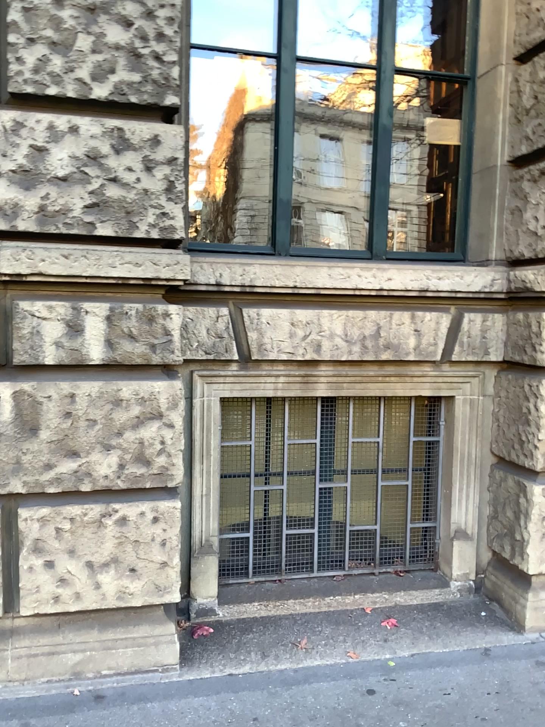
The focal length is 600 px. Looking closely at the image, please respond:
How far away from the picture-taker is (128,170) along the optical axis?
7.72 ft

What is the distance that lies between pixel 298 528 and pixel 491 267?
5.54 feet

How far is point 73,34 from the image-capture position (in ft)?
7.45

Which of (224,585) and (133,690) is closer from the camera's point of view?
(133,690)

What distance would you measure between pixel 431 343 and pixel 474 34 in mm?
1712

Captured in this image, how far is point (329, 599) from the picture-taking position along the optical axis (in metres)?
3.09

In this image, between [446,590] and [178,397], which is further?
[446,590]

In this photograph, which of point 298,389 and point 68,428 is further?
point 298,389

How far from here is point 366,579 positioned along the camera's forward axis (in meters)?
3.24

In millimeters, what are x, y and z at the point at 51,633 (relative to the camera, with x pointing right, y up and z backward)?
(-900, -1134, -2461)

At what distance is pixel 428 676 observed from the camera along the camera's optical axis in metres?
2.60

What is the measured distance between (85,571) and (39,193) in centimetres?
151

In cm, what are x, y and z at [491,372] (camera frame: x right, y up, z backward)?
(115, -9, -316)

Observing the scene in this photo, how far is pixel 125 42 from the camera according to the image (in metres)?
2.31

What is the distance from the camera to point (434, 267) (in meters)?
3.03

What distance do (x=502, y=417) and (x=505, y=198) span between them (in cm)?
114

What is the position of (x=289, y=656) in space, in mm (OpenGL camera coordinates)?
(81, -1344, -2697)

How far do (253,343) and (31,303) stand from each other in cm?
101

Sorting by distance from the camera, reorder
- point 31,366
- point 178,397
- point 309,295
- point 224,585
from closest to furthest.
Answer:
point 31,366 → point 178,397 → point 309,295 → point 224,585

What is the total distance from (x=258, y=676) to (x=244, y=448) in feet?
3.39

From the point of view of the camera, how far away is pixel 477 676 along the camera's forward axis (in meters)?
2.60

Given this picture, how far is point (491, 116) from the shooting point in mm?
3146

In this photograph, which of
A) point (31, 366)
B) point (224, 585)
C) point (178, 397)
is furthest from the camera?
point (224, 585)
